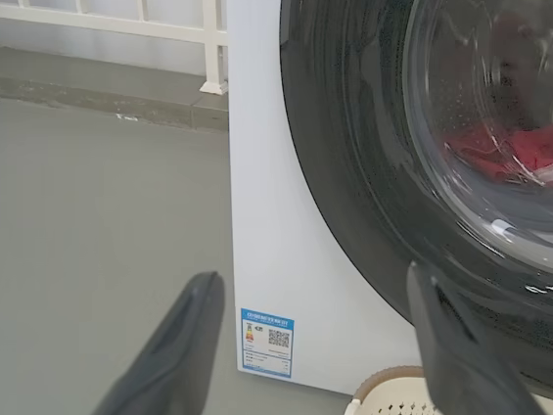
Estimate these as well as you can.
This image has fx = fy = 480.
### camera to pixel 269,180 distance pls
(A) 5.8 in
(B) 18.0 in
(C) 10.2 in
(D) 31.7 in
(B) 18.0 in

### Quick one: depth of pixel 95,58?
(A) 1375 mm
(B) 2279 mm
(A) 1375 mm

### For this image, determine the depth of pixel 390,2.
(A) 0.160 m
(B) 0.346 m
(B) 0.346 m

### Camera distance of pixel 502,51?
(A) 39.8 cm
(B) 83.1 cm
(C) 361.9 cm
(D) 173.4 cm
(A) 39.8 cm

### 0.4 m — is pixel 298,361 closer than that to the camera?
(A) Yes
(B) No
(B) No

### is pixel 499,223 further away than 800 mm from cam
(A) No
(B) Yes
(A) No

